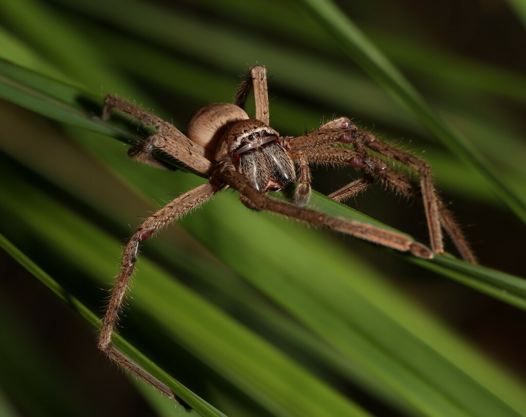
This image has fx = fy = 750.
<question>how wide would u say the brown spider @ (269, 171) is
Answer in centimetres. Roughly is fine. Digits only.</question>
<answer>7</answer>
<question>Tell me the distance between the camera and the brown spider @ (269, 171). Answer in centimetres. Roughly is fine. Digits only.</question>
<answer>14</answer>
